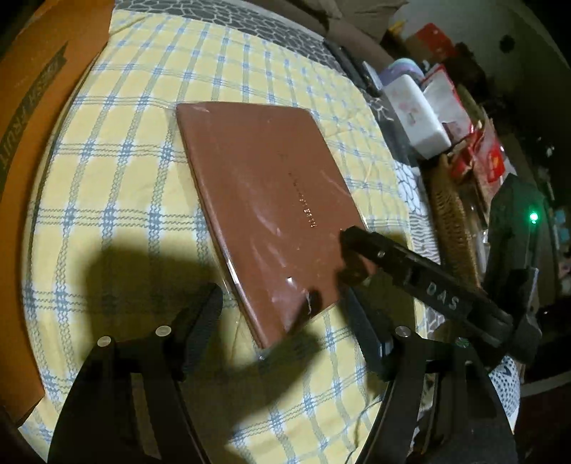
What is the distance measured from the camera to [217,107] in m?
0.147

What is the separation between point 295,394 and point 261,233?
0.377ft

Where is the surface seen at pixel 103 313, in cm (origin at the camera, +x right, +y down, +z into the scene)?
(-9.4, 4.3, 8.0)

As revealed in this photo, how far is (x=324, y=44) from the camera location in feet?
1.179

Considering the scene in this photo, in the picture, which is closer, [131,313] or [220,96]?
[131,313]

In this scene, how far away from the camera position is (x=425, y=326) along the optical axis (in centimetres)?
23.9

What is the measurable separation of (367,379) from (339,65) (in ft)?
1.669

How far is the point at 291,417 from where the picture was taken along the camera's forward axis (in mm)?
114

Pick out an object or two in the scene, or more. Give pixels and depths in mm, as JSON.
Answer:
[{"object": "yellow-and-blue checked cloth", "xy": [118, 171], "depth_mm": 102}]

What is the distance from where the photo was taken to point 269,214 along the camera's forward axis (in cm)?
14.5

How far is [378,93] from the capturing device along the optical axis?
376 millimetres

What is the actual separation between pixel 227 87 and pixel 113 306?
195 millimetres

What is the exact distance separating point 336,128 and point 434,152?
0.298 meters

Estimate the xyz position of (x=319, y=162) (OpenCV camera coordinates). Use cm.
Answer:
(3.3, -6.1, 19.1)

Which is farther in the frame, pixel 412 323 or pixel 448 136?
pixel 448 136

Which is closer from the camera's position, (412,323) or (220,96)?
(220,96)

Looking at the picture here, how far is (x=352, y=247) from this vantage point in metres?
0.170

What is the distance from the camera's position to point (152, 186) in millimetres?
114
